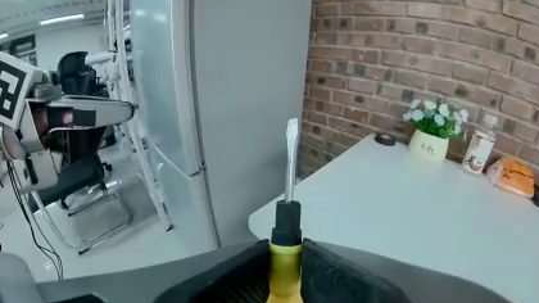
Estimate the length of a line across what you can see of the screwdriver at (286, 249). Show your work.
Physical span: about 1.7 cm
Endpoints: (270, 248), (301, 250)
Span in the image = sqrt((301 - 270)^2 + (250 - 248)^2) = 31 px
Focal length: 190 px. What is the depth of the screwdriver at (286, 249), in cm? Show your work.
Depth = focal length * physical span / span in the image = 190 * 1.7 / 31 = 10.4 cm
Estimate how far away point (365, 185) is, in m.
0.42
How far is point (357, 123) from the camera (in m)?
0.78
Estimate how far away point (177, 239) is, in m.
1.03
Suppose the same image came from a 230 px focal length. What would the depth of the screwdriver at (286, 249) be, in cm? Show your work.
Depth = focal length * physical span / span in the image = 230 * 1.7 / 31 = 12.6 cm
